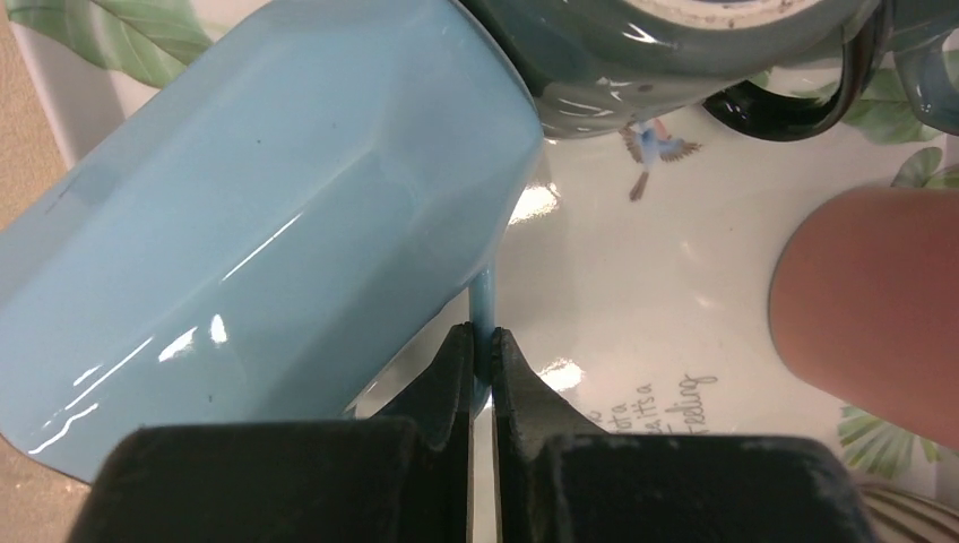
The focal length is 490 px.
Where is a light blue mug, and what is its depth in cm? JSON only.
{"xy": [260, 215], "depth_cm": 8.9}
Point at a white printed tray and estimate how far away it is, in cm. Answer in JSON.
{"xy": [632, 317], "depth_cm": 18.1}
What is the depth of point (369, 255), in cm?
9.4
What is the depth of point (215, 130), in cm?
8.7
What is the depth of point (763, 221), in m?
0.180
